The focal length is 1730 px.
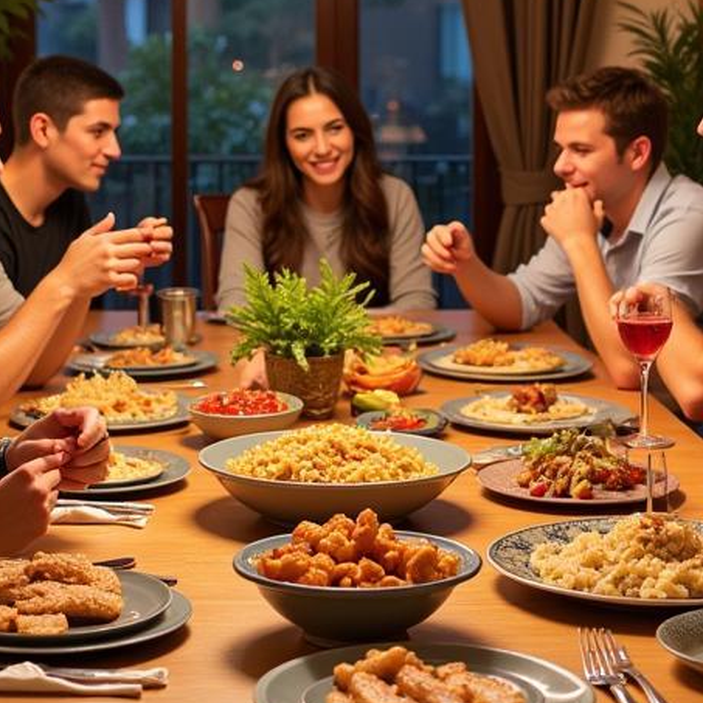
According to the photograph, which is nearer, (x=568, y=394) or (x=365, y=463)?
(x=365, y=463)

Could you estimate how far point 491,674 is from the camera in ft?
4.97

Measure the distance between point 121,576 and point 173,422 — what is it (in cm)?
86

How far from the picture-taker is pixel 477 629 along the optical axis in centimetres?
167

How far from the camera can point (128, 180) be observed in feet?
19.1

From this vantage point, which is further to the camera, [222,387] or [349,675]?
[222,387]

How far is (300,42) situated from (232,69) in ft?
0.81

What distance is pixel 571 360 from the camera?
3206 mm

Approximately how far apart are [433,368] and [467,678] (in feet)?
5.54

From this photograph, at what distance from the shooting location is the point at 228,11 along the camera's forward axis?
5.74 metres

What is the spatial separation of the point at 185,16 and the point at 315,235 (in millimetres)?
1779

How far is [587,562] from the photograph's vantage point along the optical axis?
1775mm

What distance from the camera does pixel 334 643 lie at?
163cm

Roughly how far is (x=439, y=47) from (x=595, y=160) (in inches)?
91.5

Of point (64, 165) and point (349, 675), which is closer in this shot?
point (349, 675)

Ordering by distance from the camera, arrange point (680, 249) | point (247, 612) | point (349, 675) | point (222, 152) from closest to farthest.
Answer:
point (349, 675) → point (247, 612) → point (680, 249) → point (222, 152)

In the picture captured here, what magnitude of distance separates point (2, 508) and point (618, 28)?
4171 millimetres

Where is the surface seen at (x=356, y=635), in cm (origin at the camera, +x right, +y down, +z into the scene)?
(0, 26, 161)

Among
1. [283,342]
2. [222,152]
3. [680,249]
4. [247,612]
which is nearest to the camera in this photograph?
[247,612]

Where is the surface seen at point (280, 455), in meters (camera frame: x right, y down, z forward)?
(-0.08, 0.12, 2.02)

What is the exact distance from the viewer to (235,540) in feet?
6.56

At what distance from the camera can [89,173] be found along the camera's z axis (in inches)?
145

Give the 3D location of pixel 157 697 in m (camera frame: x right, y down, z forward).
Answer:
(-0.16, 0.29, 1.50)
